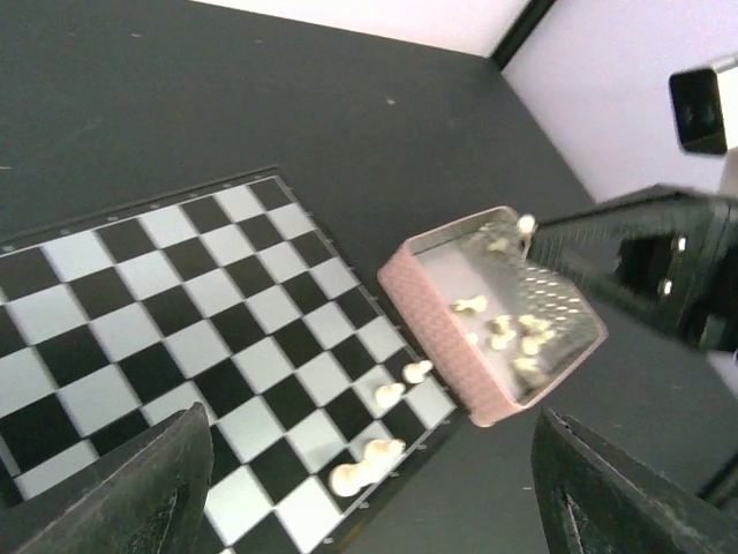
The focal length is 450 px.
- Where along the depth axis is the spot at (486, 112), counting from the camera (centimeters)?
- Somewhere near 70.4 cm.
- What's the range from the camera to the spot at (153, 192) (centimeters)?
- Depth: 36.5 cm.
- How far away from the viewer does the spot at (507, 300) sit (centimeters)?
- The camera is 48.3 cm from the spot at (507, 300).
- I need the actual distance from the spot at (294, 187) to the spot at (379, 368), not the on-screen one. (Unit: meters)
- Looks like 0.184 m.
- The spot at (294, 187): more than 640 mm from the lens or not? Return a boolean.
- False
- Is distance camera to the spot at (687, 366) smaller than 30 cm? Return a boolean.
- False
